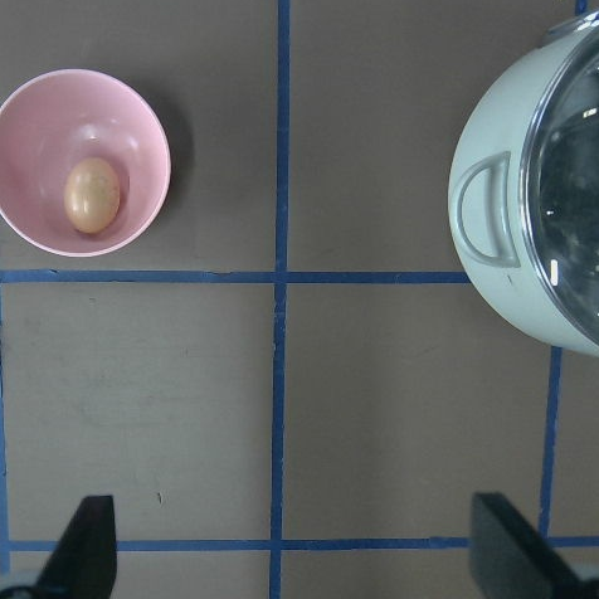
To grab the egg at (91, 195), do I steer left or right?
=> The egg at (91, 195)? left.
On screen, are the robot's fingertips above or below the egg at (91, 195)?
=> In the 2D image, the robot's fingertips are below the egg at (91, 195).
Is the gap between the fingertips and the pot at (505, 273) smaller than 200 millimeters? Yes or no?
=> No.
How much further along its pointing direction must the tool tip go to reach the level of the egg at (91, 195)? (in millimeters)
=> That'd be 295 millimeters.
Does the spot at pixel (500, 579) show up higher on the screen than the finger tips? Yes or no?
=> No.
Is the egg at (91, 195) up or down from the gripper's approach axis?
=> Move up.
